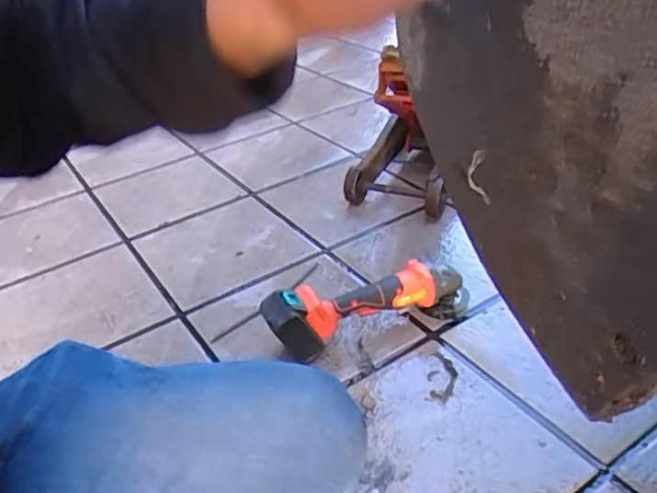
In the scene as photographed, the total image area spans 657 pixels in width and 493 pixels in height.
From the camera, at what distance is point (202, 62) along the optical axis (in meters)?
0.282

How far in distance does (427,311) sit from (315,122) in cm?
100.6

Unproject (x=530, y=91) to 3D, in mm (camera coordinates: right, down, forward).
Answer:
(124, -95, 361)

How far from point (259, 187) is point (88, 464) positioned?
1156mm

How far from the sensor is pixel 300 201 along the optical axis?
1419mm

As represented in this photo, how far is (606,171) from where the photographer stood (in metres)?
0.301

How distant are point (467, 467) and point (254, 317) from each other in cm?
46.6

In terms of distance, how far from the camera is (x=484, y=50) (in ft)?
1.352

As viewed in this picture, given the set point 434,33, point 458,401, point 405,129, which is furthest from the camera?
point 405,129

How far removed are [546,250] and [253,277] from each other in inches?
33.16

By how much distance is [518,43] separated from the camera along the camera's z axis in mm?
363

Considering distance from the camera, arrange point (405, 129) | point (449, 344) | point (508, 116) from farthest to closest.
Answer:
point (405, 129), point (449, 344), point (508, 116)

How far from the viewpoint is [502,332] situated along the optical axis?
38.66 inches

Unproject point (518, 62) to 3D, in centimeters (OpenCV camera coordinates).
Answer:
(11.8, -11.5, 36.7)

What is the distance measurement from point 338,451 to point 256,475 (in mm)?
59

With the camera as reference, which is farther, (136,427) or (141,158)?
(141,158)

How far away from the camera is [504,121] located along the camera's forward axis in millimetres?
408

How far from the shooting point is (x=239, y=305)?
1.113 m

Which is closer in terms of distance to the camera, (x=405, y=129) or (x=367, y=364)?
(x=367, y=364)

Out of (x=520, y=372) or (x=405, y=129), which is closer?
(x=520, y=372)

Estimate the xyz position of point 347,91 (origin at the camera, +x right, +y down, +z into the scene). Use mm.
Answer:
(66, -538, 2031)

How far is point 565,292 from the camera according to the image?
0.384 metres

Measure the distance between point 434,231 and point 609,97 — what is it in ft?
3.256
